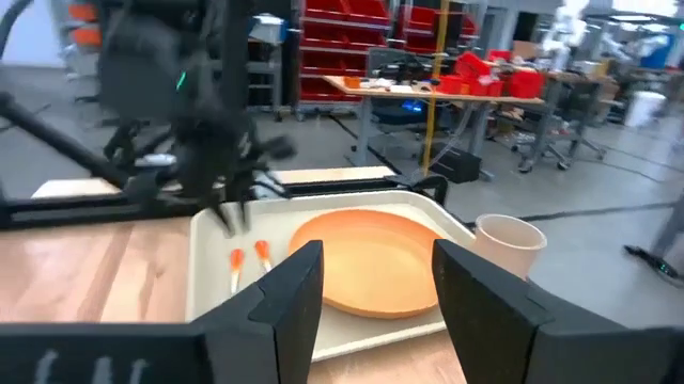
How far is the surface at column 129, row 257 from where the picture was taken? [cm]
Roughly 48.2 centimetres from the viewpoint.

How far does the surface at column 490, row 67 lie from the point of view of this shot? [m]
Close to 2.623 metres.

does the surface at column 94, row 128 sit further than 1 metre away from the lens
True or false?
True

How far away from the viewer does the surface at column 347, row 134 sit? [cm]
It's 371.9 centimetres away.

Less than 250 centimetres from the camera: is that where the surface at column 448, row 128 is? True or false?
False

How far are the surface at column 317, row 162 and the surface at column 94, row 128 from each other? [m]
Roughly 1.566 metres in a straight line.

